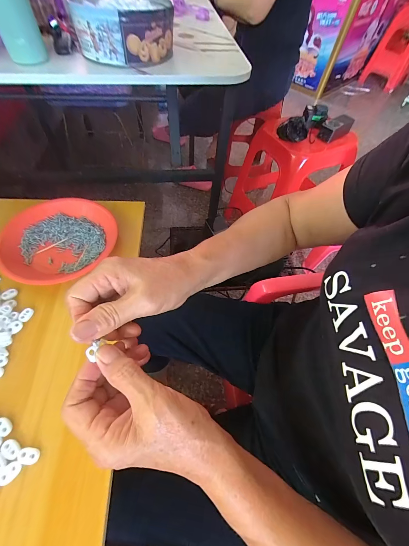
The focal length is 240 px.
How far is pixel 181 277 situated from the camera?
22.2 cm

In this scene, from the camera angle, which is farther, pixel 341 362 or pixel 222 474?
pixel 341 362

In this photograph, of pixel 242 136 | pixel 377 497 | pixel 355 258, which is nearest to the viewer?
pixel 377 497

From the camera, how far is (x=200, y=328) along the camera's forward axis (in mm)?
430

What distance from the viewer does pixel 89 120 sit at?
58.26 inches

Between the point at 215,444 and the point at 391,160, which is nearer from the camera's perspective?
the point at 215,444

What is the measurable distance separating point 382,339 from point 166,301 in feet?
0.569

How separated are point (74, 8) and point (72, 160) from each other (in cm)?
101.0

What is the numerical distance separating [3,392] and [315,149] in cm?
99.0

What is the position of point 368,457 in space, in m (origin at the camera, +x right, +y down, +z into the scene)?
(0.113, 0.128, 0.162)

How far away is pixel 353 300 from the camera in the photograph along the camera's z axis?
0.683 ft

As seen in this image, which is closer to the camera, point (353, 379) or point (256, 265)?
point (353, 379)

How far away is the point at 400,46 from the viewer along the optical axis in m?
1.885

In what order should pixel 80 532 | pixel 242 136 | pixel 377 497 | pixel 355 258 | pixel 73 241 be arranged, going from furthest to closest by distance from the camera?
pixel 242 136, pixel 73 241, pixel 80 532, pixel 355 258, pixel 377 497

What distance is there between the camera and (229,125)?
45.42 inches

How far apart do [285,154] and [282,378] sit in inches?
29.11

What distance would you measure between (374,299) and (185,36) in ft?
2.586

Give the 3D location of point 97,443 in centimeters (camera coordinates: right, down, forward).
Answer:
(-7.4, 11.9, 15.8)

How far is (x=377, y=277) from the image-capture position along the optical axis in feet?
0.651

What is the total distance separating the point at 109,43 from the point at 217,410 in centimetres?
91.1

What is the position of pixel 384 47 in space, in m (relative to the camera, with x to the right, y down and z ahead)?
(1.346, -1.682, 1.873)

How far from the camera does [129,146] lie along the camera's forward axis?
1567mm

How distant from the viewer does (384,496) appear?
147mm
